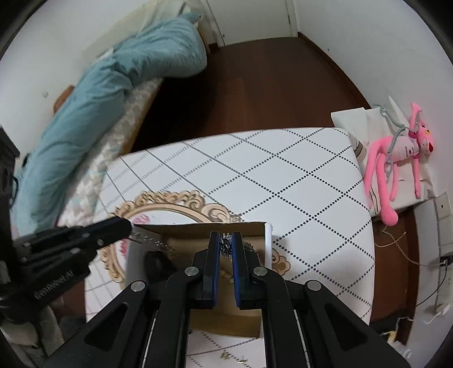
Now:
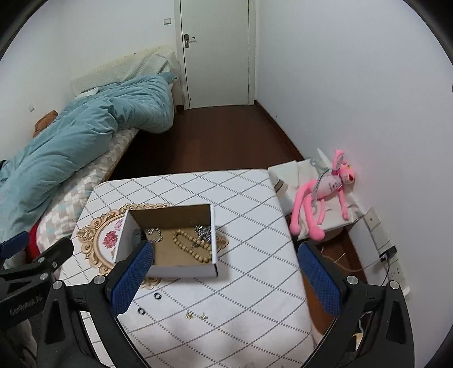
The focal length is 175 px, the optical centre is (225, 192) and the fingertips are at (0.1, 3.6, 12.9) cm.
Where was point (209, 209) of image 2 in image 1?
[264, 227]
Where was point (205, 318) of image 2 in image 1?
[244, 360]
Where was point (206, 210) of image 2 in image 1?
[259, 227]
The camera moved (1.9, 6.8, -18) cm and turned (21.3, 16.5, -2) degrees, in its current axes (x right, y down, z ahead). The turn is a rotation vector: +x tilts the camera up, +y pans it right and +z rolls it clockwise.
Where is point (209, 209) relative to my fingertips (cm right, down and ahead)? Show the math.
In image 1: (264, 227)
Lens distortion: small
Without the rotation = (264, 227) rotated by (-21.3, -16.5, 2) degrees = (212, 303)
Disparity in y = 303 - 209 = 94 px
Pixels from centre = 303 - 192 = 111 px
Depth = (focal length * move down - pixels from centre * move ahead) / disparity = (175 * 6.8 - 111 * (-18)) / 94 = (1190 - (-1998)) / 94 = 3188 / 94 = 33.9 cm
Right of the camera = (x - centre x) * depth / focal length = (209 - 225) * 33.9 / 175 = -3.1 cm
Down from the camera = (y - centre y) * depth / focal length = (209 - 192) * 33.9 / 175 = 3.3 cm
Offset = (right, down, depth) - fingertips = (-3.1, 3.3, 33.9) - (0.1, 3.6, 12.9) = (-3.2, -0.3, 21.0) cm
Is that point where the fingertips would close? no
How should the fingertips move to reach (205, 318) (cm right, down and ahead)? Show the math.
In image 1: (244, 360)
Lens distortion: too large to triangulate
Depth by eye ≈ 24.4 cm
Right of the camera ≈ -3.4 cm
Down from the camera ≈ 21.8 cm
Offset = (right, down, depth) - fingertips = (-3.4, 21.8, 24.4) - (0.1, 3.6, 12.9) = (-3.5, 18.2, 11.5) cm
Is that point where the fingertips would close? no
